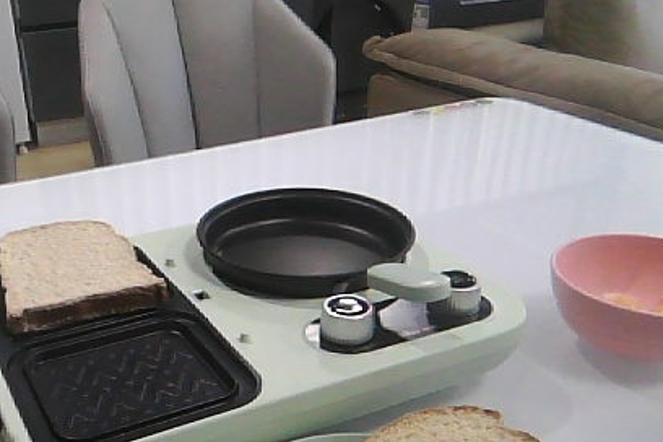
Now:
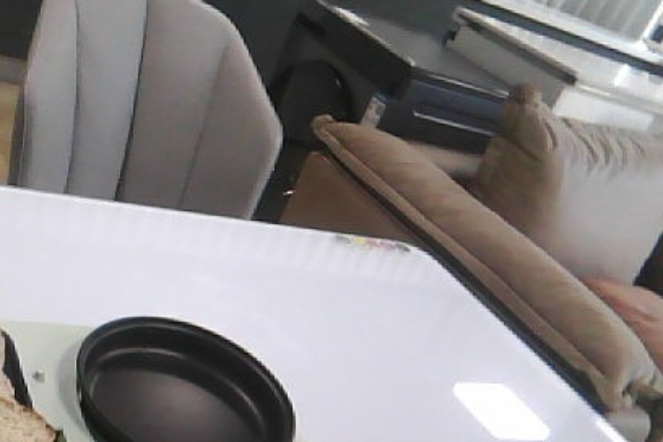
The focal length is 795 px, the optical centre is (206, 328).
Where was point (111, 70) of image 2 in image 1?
[156, 59]
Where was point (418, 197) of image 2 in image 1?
[491, 70]
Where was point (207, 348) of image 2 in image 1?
[310, 204]
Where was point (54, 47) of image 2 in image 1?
[100, 56]
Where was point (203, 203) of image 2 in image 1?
hidden
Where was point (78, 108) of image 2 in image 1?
[139, 103]
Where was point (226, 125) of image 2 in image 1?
[277, 68]
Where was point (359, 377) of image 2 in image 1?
[475, 208]
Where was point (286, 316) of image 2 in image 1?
[386, 183]
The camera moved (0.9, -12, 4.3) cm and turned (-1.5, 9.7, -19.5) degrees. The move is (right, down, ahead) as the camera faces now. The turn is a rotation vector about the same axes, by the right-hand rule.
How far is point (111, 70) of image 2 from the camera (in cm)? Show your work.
Same point in image 1: (156, 59)
Lens distortion: small
Corrected for the turn = (156, 59) rotated by (1.5, -9.7, 19.5) degrees = (120, 7)
Shift in y = 7 - 70 = -63 px
Pixels from centre = 7 - 328 = -321 px
Depth = (focal length × move down - pixels from centre × move ahead) / shift = (795 × (-12) - (-321) × 4.3) / (-63) = (-9540 - (-1380.3)) / (-63) = -8159.7 / (-63) = 129.5 cm
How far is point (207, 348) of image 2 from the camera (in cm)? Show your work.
Same point in image 1: (310, 204)
Lens distortion: small
Corrected for the turn = (310, 204) rotated by (1.5, -9.7, 19.5) degrees = (216, 204)
Shift in y = 204 - 348 = -144 px
Pixels from centre = 204 - 328 = -124 px
Depth = (focal length × move down - pixels from centre × move ahead) / shift = (795 × (-12) - (-124) × 4.3) / (-144) = (-9540 - (-533.2)) / (-144) = -9006.8 / (-144) = 62.5 cm
